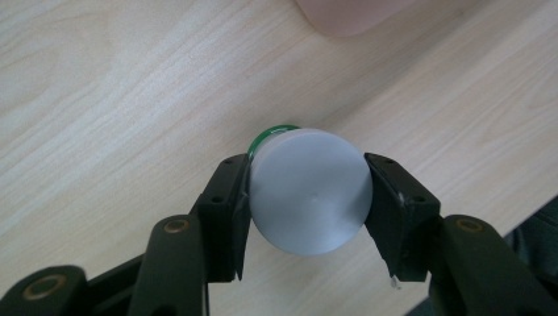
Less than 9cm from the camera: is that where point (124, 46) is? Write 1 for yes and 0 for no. 0
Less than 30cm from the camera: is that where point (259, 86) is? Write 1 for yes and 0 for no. 1
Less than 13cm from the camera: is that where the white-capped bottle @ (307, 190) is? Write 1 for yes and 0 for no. 1
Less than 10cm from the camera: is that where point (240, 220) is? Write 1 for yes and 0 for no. 1
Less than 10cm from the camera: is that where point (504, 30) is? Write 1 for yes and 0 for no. 0
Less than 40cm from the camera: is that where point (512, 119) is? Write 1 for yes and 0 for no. 1
